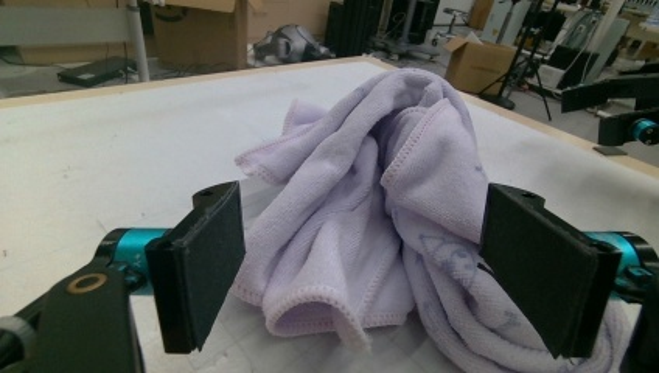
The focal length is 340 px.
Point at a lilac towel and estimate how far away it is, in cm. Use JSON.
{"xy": [373, 226], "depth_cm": 18.6}
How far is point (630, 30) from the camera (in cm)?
290.1
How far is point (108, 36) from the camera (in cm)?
160.4
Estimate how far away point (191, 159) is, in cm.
27.3
